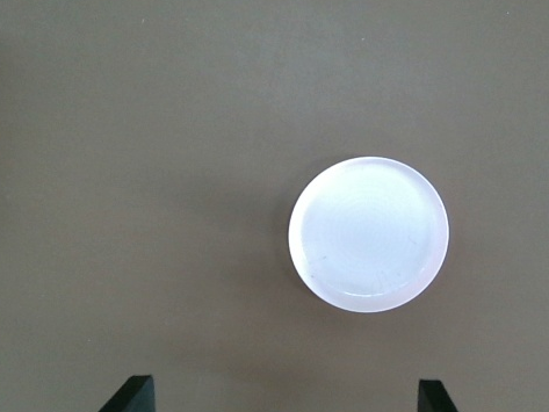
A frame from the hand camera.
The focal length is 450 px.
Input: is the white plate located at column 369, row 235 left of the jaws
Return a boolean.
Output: False
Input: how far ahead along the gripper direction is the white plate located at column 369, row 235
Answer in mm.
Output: Approx. 373 mm
